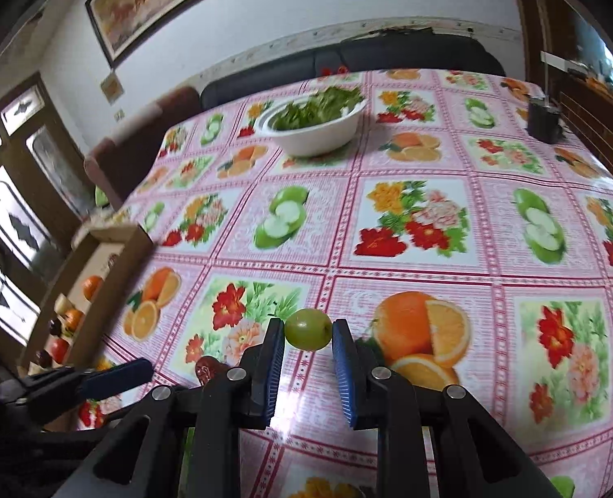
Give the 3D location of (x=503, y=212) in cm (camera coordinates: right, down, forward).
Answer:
(17.3, -3.4, 17.0)

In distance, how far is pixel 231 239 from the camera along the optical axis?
24.9 centimetres

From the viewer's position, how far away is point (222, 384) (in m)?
0.070

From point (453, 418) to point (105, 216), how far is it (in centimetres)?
242.3

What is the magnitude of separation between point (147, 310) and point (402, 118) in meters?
0.414

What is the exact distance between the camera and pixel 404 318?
0.481ft

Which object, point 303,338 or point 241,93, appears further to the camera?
point 241,93

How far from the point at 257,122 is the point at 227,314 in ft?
0.837

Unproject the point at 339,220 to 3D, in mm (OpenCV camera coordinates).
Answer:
(29, -25, 221)

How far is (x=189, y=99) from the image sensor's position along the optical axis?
146.7 centimetres

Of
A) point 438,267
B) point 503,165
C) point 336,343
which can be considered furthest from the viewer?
point 503,165

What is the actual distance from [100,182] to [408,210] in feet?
5.009

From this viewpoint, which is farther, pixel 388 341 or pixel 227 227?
pixel 227 227

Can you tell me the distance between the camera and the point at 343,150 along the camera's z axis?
0.299 metres

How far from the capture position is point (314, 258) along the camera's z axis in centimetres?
20.1

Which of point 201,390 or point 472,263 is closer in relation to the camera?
point 201,390

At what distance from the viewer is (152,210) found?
36.1 centimetres

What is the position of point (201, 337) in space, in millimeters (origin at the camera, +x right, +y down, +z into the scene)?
(-84, 70, 181)

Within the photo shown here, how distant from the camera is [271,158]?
0.345m

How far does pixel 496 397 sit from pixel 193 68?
2.191 metres

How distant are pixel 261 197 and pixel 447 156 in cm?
21.9

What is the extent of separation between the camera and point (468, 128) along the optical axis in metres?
0.275

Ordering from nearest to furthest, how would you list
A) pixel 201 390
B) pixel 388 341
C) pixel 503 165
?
pixel 201 390
pixel 388 341
pixel 503 165
